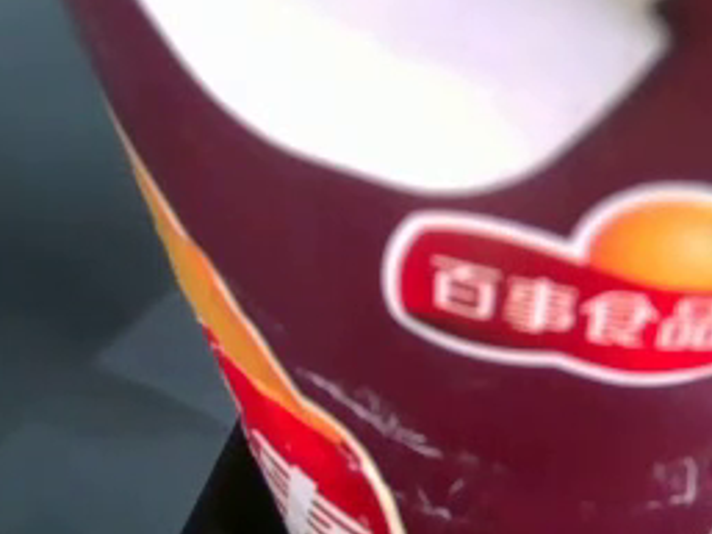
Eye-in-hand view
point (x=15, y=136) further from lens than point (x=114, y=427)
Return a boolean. true
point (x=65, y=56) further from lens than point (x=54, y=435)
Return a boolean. true
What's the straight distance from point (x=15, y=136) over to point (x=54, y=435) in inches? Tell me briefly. Straight line: 4.4 inches.
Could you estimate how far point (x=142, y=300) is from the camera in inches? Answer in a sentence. Point (x=142, y=300) sits about 11.5 inches away.
